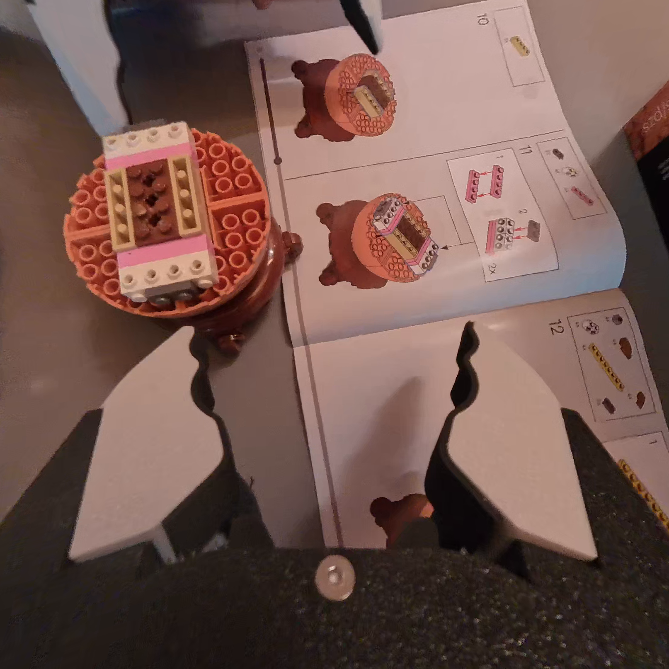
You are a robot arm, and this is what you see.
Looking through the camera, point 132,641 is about 4.2 cm away.
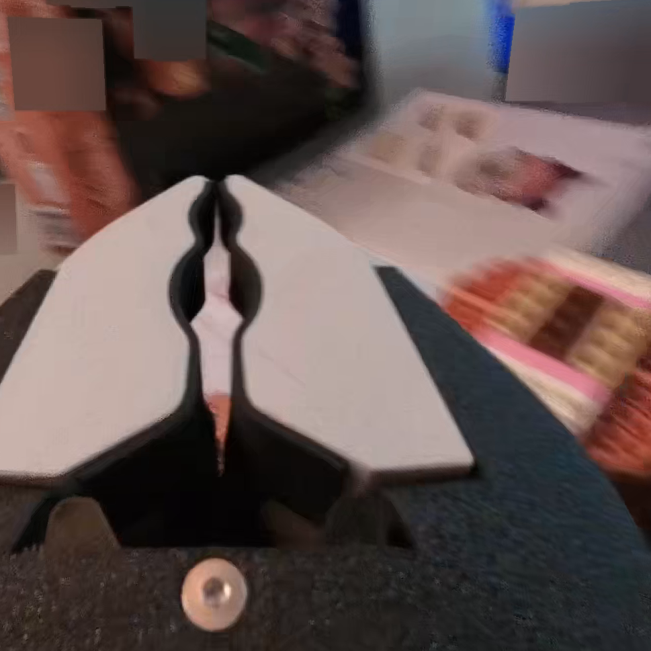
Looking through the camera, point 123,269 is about 9.1 cm away.
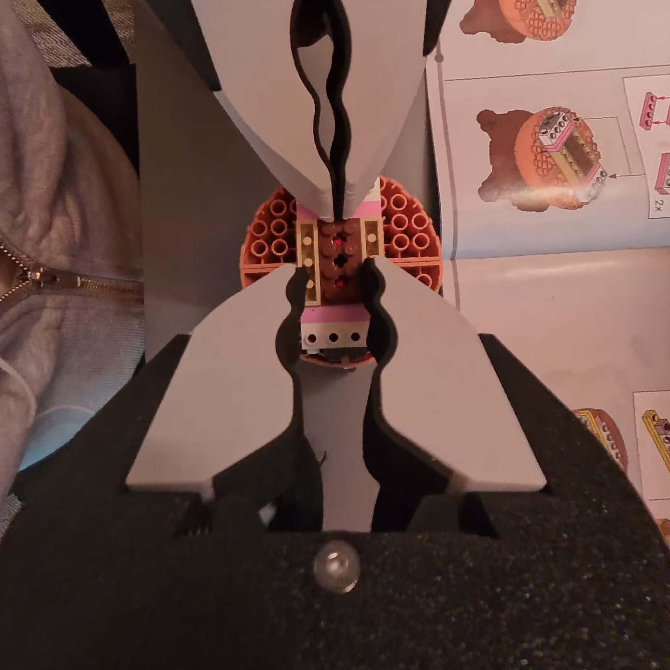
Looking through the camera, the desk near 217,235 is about 20.7 cm away.
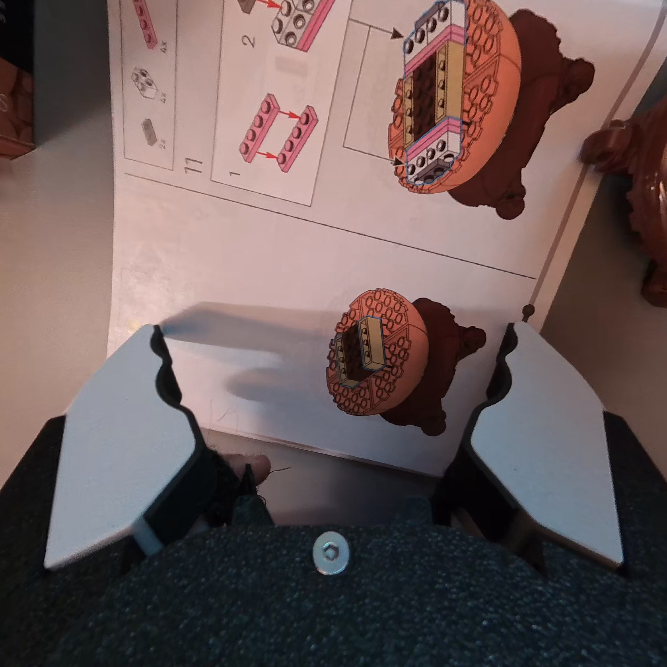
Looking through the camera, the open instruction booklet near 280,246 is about 12.7 cm away.
